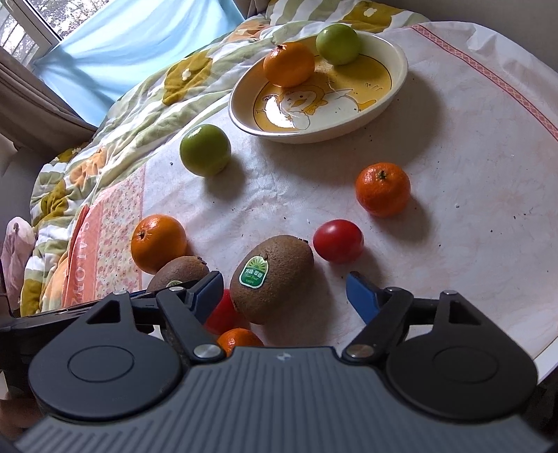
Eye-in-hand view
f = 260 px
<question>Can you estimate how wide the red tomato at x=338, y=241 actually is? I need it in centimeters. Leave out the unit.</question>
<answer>3.4</answer>
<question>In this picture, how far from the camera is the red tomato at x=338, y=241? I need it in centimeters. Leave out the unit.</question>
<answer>16.2</answer>
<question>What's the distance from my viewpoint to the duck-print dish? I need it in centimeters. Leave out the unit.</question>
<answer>25.1</answer>
